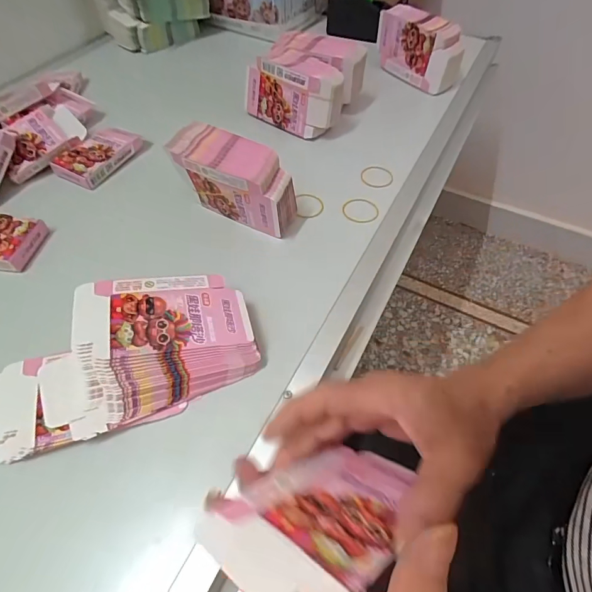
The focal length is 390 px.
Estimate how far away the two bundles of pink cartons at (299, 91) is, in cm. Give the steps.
Opposite edges: (247, 84), (362, 84)
Actual span ≈ 17.6 cm
Span in pixels = 362 - 247 = 115 px
Distance = focal length * actual span / span in pixels = 390 * 17.6 / 115 = 59.7 cm
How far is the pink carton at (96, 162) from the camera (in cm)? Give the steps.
Opposite edges: (67, 180), (125, 130)
Actual span ≈ 10.5 cm
Span in pixels = sqrt((125 - 67)^2 + (180 - 130)^2) = 77 px
Distance = focal length * actual span / span in pixels = 390 * 10.5 / 77 = 53.2 cm
